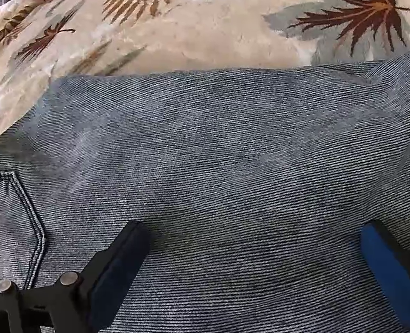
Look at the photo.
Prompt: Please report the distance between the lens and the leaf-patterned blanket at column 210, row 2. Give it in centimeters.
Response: About 20.7 cm from the camera.

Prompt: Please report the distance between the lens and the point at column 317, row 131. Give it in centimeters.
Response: About 12.0 cm from the camera.

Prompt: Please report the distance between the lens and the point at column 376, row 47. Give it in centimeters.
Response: About 14.1 cm from the camera.

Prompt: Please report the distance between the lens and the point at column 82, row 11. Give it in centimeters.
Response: About 28.6 cm from the camera.

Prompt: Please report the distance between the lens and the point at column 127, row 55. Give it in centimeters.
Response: About 20.0 cm from the camera.

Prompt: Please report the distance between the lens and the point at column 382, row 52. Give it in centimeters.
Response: About 13.8 cm from the camera.

